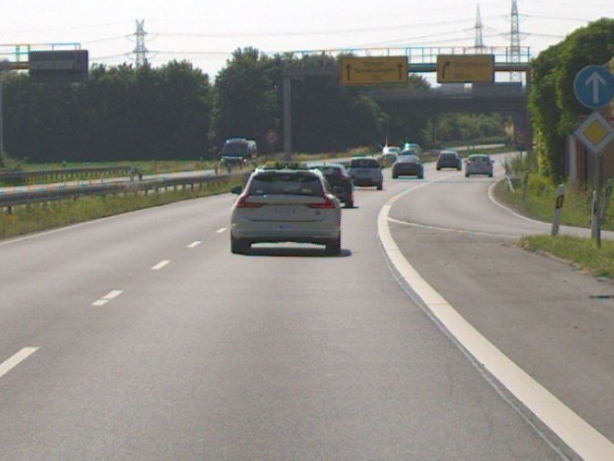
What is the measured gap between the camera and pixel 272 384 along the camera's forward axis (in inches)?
831

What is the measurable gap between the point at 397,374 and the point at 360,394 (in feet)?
6.52

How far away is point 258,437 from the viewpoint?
56.0ft

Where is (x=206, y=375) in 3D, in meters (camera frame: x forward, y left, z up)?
(22.05, 0.70, -1.00)

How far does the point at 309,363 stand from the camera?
23.3 m

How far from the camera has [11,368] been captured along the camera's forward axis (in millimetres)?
22683

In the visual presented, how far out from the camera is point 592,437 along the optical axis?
17457mm

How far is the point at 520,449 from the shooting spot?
16739mm

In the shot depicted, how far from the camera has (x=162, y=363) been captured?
23134mm

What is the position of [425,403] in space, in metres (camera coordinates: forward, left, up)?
(19.52, -0.73, -1.06)

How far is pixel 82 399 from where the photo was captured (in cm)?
1970

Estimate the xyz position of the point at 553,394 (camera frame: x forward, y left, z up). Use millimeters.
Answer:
(20417, -1590, -1054)

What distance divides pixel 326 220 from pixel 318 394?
31.7 metres

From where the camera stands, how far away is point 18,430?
1756 centimetres
